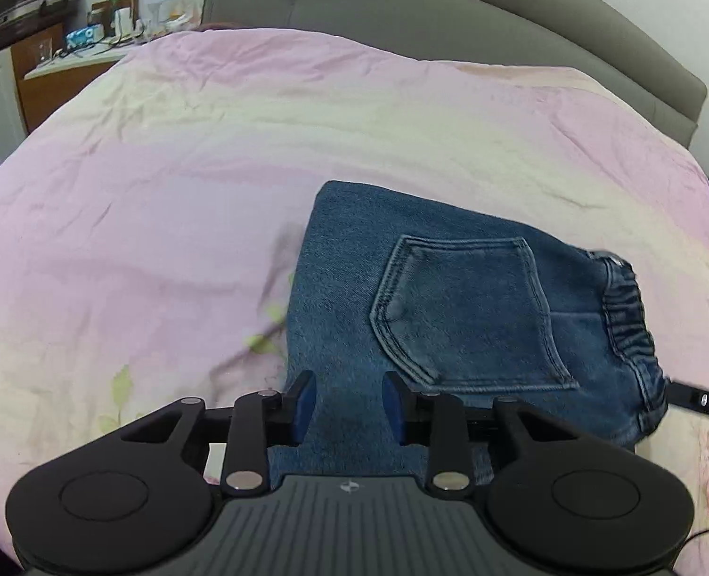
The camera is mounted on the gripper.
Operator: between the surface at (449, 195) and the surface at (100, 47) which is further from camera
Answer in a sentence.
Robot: Of the surface at (449, 195) and the surface at (100, 47), the one with the larger depth is the surface at (100, 47).
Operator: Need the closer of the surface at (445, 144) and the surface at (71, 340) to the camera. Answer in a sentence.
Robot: Weighing the surface at (445, 144) against the surface at (71, 340) for camera distance, the nearer is the surface at (71, 340).
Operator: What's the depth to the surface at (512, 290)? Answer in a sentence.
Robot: The range from the camera to the surface at (512, 290) is 0.257 metres.
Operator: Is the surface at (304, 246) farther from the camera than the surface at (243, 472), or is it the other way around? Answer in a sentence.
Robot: Comparing the surface at (304, 246) with the surface at (243, 472), the object at greater depth is the surface at (304, 246).
